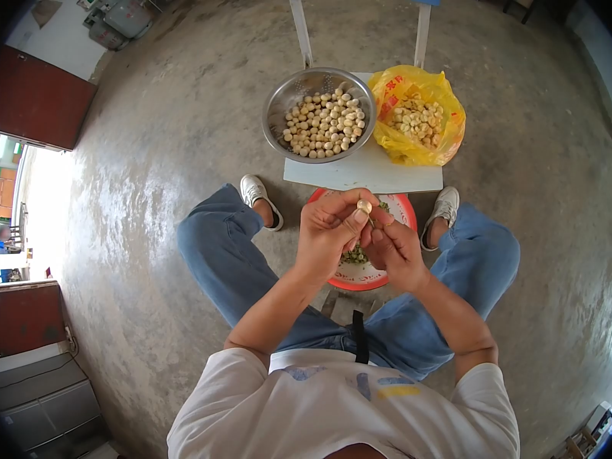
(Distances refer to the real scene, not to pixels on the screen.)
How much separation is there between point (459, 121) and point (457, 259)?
0.256 metres

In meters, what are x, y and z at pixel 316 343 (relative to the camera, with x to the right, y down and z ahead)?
(0.019, 0.219, 0.412)

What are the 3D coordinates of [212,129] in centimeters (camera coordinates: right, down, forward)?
(-40.6, -43.6, 89.8)

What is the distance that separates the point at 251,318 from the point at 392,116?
17.19 inches

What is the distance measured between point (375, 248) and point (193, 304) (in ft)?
2.969

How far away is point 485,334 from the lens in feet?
0.833

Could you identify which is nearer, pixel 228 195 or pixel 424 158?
pixel 424 158

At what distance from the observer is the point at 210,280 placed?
40.6 cm

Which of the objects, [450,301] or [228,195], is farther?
[228,195]

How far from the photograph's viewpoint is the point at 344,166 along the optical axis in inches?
17.81

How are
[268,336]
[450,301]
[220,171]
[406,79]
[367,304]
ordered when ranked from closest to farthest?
[450,301]
[268,336]
[406,79]
[367,304]
[220,171]

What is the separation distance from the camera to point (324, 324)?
46.2 centimetres

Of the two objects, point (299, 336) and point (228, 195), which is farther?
point (228, 195)

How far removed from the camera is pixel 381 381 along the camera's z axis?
253 mm

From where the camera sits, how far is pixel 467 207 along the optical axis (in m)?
0.472

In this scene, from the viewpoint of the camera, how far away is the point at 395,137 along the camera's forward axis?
374mm

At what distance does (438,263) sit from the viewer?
0.412 m

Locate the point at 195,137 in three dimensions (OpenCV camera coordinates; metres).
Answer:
(-0.498, -0.418, 0.919)

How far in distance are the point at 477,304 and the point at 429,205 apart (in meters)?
0.470

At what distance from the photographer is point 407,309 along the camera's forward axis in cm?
42.0

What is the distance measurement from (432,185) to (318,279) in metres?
0.317

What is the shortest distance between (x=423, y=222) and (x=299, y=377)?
2.079 feet

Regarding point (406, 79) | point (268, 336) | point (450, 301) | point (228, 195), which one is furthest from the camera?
point (228, 195)
